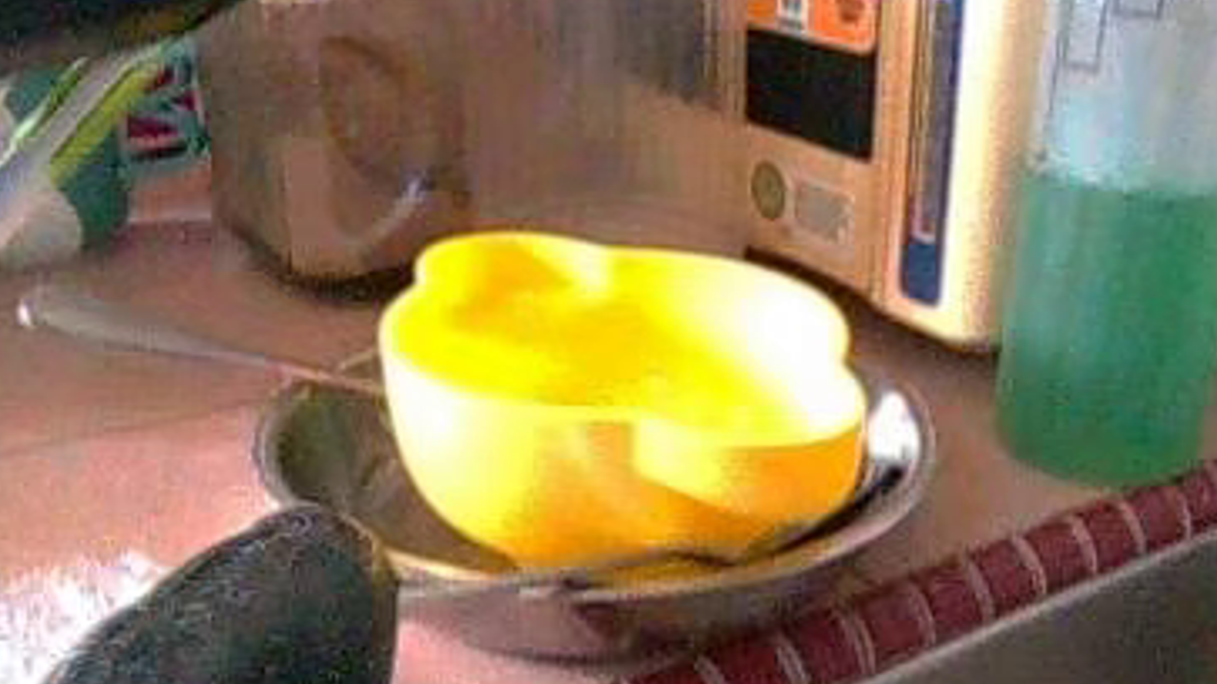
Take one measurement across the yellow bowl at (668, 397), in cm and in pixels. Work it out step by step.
Real size ≈ 10.1 cm
Edge pixels: (390, 397), (863, 397)
Size in the image = 863 - 390 = 473 px
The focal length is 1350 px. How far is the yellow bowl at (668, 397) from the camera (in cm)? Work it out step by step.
Depth = focal length · real size / size in the image = 1350 · 10.1 / 473 = 28.8 cm
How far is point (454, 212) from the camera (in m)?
0.477
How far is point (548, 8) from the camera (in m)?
0.428
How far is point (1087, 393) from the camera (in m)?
0.362
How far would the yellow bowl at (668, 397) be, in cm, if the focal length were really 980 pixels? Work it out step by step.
Depth = focal length · real size / size in the image = 980 · 10.1 / 473 = 20.9 cm
